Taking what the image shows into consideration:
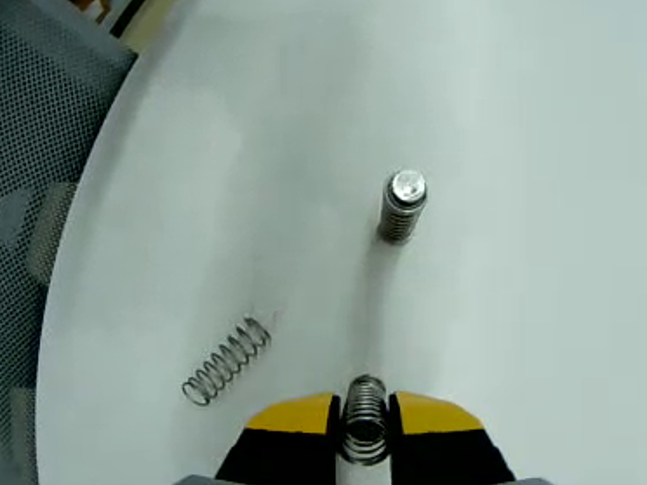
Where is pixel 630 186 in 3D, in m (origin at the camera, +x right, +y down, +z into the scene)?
(0.188, -0.032, 0.166)

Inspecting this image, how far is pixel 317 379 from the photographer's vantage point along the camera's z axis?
0.167 meters

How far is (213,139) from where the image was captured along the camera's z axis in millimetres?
204

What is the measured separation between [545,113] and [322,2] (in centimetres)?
17.0

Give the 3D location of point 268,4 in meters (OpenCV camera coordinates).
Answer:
(-0.045, -0.173, 0.227)

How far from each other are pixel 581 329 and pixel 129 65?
1.165ft

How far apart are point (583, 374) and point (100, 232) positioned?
0.955 ft

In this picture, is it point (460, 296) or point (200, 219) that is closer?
point (460, 296)

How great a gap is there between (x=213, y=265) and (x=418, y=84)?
154mm

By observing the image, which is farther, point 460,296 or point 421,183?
point 460,296

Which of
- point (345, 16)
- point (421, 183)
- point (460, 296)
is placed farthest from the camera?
point (345, 16)

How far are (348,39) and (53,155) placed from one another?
0.233m

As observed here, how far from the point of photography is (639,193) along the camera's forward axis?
164 mm

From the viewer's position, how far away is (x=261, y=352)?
0.174 metres

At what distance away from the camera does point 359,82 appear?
201 millimetres

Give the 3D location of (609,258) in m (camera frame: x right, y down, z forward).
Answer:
(0.159, 0.011, 0.160)

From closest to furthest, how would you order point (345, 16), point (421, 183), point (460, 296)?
point (421, 183) → point (460, 296) → point (345, 16)

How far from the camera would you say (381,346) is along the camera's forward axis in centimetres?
16.7

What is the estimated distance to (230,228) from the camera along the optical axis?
0.190 m

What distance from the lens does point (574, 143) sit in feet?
0.579

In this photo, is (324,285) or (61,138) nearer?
(324,285)

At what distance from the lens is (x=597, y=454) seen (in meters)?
0.136

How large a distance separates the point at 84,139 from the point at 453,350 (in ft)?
0.958
